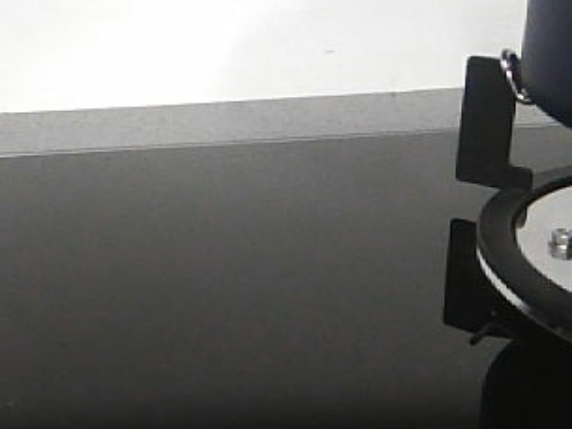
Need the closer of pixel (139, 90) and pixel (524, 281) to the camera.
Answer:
That would be pixel (524, 281).
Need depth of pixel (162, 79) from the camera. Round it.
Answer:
Estimated at 21 inches.
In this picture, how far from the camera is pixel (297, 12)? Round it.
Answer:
The depth is 21 inches.
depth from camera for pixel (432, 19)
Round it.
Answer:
Its depth is about 22 inches.
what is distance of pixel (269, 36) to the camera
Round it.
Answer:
About 21 inches from the camera.
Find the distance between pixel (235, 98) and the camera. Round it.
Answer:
Roughly 22 inches.
